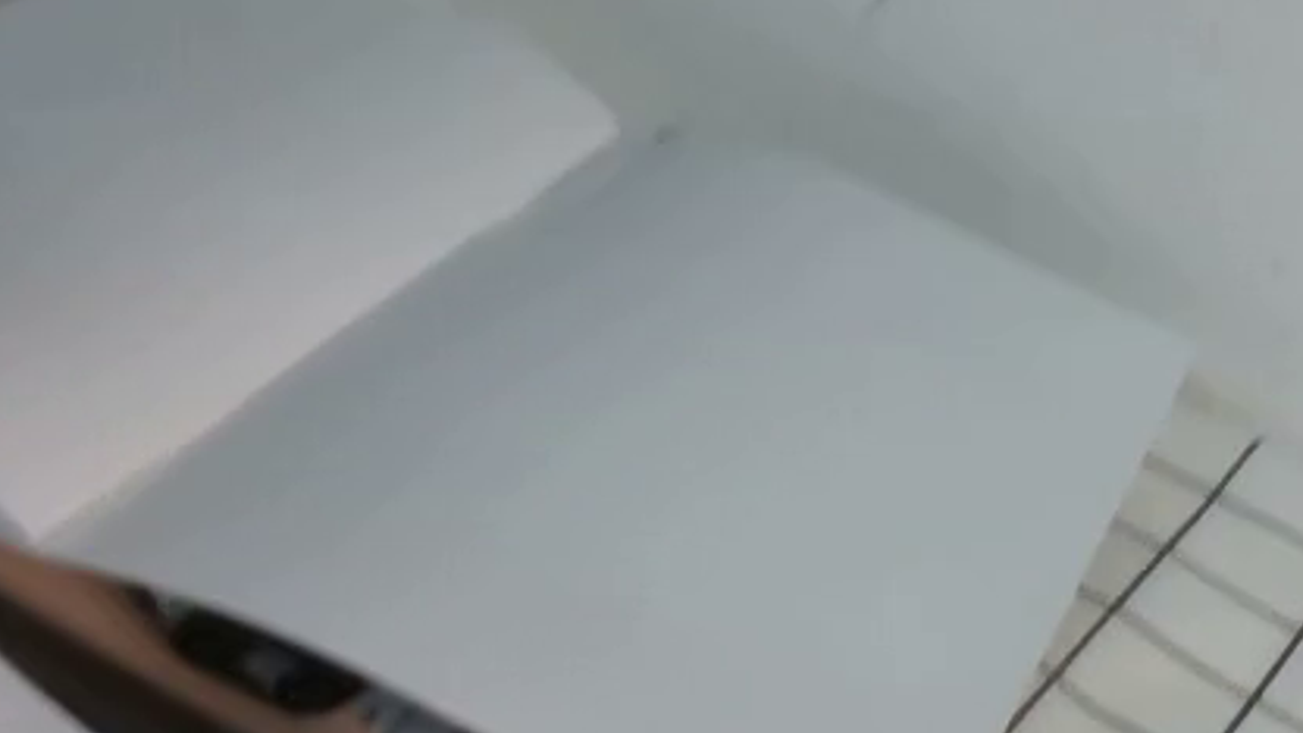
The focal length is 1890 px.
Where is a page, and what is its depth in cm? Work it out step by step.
Position in the image: (715, 490)
Opposite edges: (363, 322), (1040, 650)
Size in pixels = √((1040 - 363)² + (650 - 322)²) = 752 px
Actual size ≈ 20.6 cm
Distance from the camera = focal length × actual size / size in pixels = 1890 × 20.6 / 752 = 51.8 cm
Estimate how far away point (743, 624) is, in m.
0.470
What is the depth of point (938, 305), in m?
0.598
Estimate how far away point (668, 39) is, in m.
0.689
